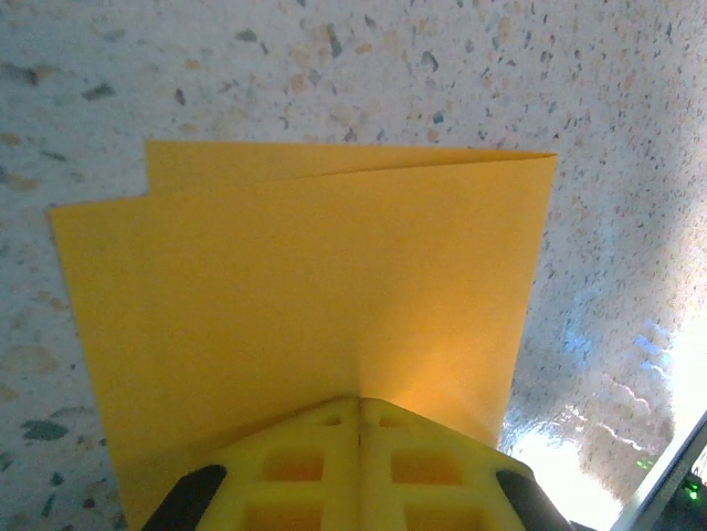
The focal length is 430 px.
Input: how far away is the surface at <646, 249> from the camera in this shot
[1] 102 millimetres [2] 180 millimetres [3] 317 millimetres
Output: [2]
Input: how far away is the surface at <472, 246> from the camera in this shot
[1] 51 millimetres [2] 103 millimetres
Output: [2]
Input: how far away is the surface at <304, 64> from the camera in this shot
[1] 419 millimetres [2] 121 millimetres [3] 225 millimetres [4] 65 millimetres
Output: [4]
